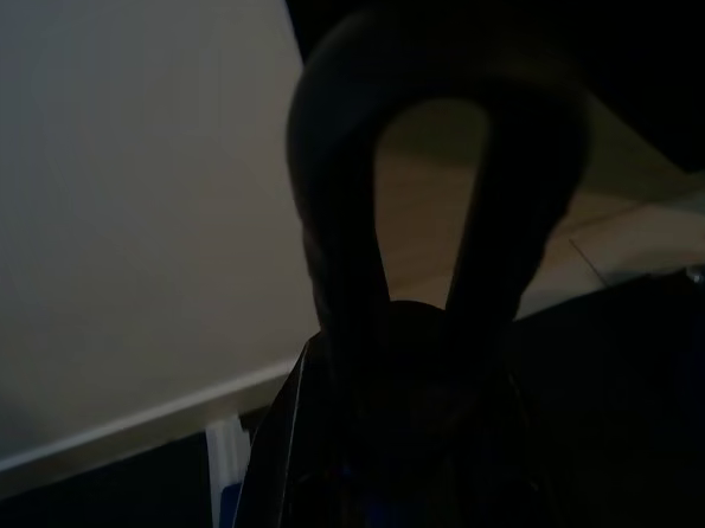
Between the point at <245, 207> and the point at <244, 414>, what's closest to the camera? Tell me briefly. The point at <245, 207> is nearer.
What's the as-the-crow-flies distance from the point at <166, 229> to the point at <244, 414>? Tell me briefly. Looks like 395 mm.
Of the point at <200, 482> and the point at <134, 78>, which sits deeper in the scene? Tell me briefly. The point at <200, 482>, I'd say.
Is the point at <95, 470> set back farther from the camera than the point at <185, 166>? yep
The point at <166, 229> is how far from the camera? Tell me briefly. Roughly 506 mm from the viewpoint.
